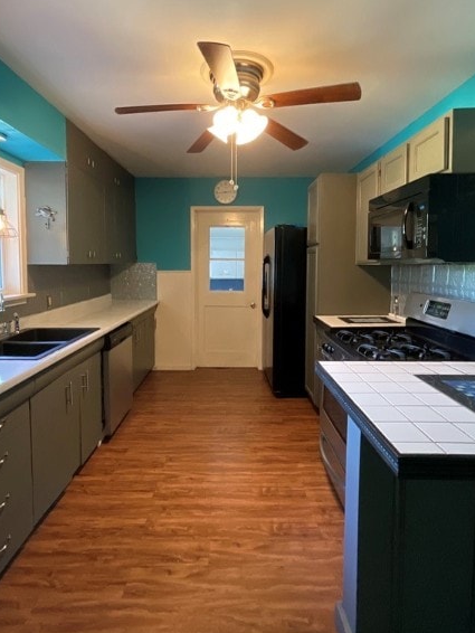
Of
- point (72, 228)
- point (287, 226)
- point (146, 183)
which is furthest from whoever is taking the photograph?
point (146, 183)

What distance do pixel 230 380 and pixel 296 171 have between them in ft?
8.53

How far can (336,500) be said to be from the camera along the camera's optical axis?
229 centimetres

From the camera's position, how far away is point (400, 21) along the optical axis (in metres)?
1.56

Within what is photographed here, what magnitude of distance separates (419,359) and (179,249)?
3373mm

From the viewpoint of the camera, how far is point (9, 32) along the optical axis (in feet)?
5.22

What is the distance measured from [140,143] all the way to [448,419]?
3.14 meters

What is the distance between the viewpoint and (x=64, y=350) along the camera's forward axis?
214 cm

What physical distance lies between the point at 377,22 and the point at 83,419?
2.75 metres

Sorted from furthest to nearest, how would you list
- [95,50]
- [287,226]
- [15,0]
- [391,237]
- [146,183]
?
[146,183] > [287,226] > [391,237] > [95,50] > [15,0]

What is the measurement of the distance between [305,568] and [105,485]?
4.19ft

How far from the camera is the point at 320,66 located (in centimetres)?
191

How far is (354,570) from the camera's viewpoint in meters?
1.35

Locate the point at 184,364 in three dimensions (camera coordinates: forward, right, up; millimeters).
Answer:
(4862, -693, -594)

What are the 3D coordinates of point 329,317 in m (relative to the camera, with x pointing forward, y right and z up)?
(3.30, 0.80, 0.01)

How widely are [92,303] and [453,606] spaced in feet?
12.2

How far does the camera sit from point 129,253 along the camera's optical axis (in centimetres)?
435

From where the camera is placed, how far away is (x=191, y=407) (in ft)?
11.9

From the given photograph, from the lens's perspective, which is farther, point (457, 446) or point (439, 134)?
point (439, 134)

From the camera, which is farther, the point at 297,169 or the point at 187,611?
the point at 297,169

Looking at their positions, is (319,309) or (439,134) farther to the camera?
(319,309)

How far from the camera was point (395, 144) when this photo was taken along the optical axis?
312 cm

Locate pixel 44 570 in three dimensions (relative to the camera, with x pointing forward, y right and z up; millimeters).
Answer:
(1751, -877, -1137)
